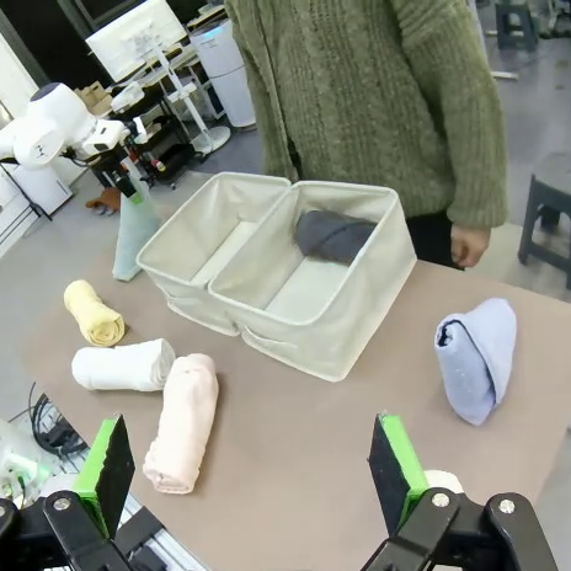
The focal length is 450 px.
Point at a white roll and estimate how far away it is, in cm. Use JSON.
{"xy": [139, 366], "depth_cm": 76.2}
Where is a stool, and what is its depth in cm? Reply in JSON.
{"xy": [569, 183], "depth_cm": 126.1}
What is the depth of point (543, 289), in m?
1.511
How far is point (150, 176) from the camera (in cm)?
338.4
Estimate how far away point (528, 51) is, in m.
2.624
